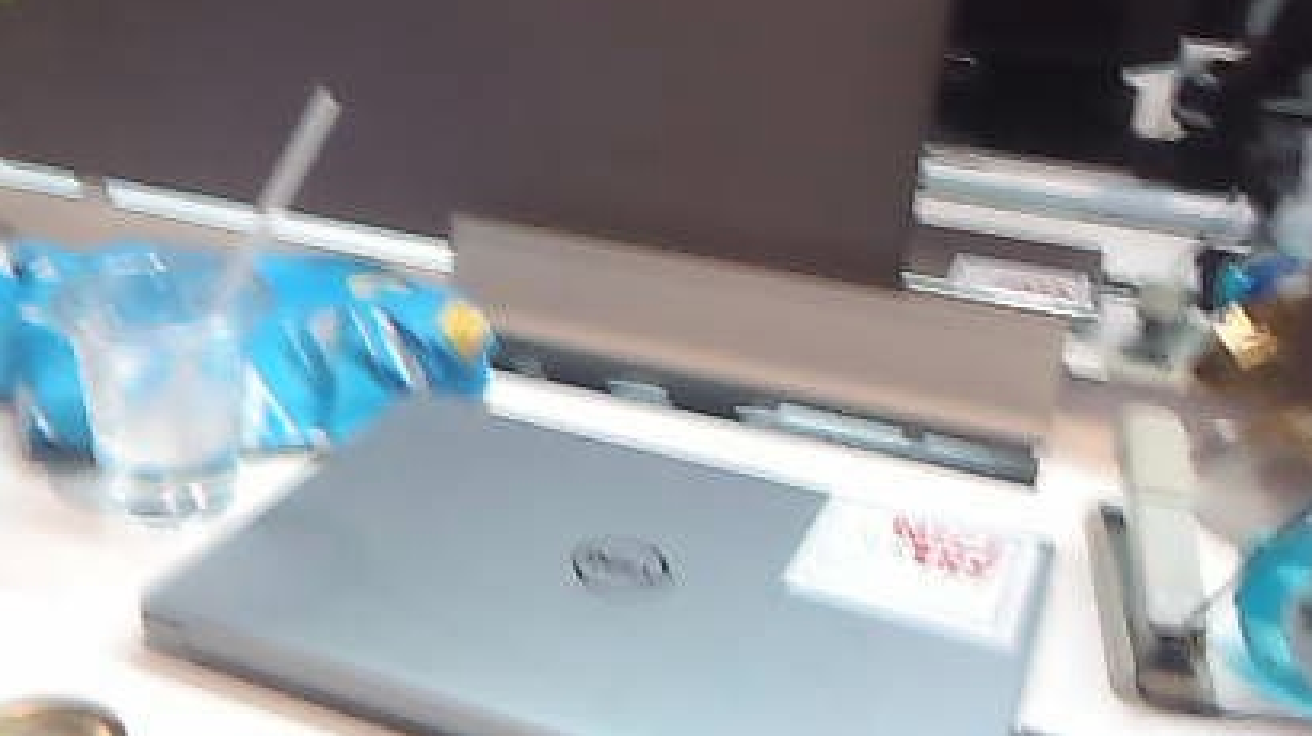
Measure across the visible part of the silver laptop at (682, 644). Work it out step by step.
Real size ≈ 31.4 cm
Edges: (238, 533), (1008, 726)
Size in the image = √((1008 − 238)² + (726 − 533)²) = 794 px
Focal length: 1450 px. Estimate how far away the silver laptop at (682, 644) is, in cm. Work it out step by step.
Distance = focal length × real size ÷ size in the image = 1450 × 31.4 ÷ 794 = 57.3 cm
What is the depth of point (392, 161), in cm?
97.2
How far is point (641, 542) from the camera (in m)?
0.626
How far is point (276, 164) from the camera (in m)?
1.015
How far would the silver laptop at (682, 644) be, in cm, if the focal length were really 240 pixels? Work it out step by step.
Distance = focal length × real size ÷ size in the image = 240 × 31.4 ÷ 794 = 9.5 cm
